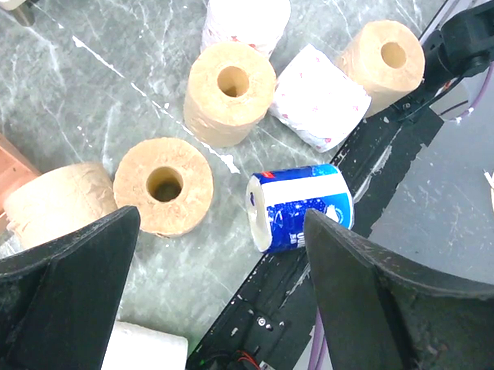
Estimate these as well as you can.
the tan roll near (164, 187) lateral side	Left.
